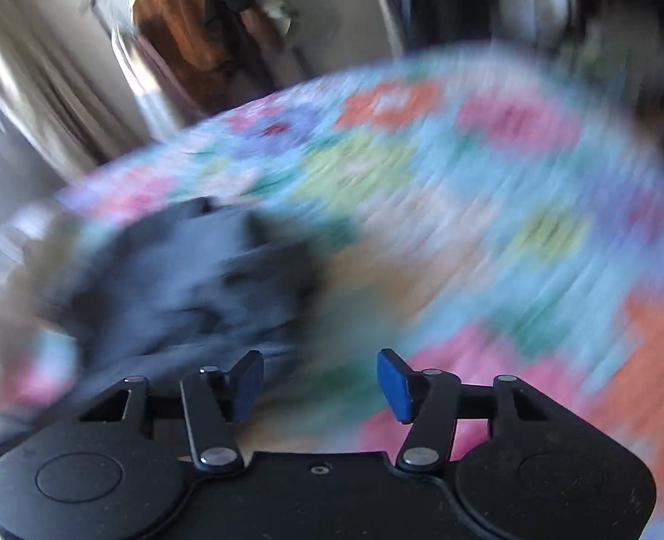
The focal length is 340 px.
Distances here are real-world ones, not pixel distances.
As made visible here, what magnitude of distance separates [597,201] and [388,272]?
20.3cm

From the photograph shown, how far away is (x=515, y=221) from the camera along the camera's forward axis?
0.815 ft

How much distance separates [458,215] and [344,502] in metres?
0.27

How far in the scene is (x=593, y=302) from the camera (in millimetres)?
186

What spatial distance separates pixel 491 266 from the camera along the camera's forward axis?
23.4 cm

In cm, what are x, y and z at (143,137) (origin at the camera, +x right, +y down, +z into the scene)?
(-84.2, -60.4, 129.4)

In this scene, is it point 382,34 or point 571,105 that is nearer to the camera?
point 571,105

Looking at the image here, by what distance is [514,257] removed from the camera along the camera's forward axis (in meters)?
0.23

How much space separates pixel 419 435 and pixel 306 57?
3.414 ft

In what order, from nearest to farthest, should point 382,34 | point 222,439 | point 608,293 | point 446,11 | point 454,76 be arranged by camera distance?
point 222,439 < point 608,293 < point 454,76 < point 446,11 < point 382,34

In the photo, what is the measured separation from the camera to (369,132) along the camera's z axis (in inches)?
16.01

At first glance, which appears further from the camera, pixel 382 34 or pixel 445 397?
pixel 382 34

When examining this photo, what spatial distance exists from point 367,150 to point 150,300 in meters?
0.29

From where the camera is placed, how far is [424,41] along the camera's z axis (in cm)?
69.9

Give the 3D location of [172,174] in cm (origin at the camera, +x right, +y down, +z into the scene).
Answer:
(-27.7, -17.0, 54.0)

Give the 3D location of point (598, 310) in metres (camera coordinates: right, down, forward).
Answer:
(0.182, 0.026, 0.181)

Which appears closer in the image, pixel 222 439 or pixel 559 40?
pixel 222 439

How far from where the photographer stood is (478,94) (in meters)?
0.40

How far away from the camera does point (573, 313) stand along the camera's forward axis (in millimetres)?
188

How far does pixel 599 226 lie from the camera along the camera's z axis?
0.21 meters

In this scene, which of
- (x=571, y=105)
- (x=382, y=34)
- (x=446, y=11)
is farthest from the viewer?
(x=382, y=34)

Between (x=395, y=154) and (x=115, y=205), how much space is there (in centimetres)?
53.6

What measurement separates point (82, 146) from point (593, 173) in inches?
59.84
